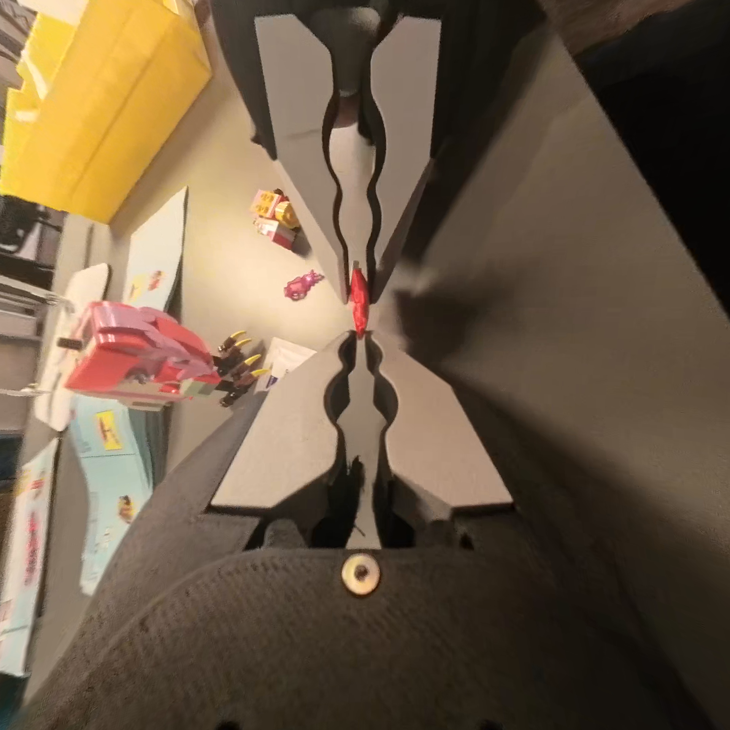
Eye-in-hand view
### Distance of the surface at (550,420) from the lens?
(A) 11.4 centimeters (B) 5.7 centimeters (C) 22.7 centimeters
A

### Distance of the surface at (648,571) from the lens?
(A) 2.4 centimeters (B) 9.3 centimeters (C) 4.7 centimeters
B

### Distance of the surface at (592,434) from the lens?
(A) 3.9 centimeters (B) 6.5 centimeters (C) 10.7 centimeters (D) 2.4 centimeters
C

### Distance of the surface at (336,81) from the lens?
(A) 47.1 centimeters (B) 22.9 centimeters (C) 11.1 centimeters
C

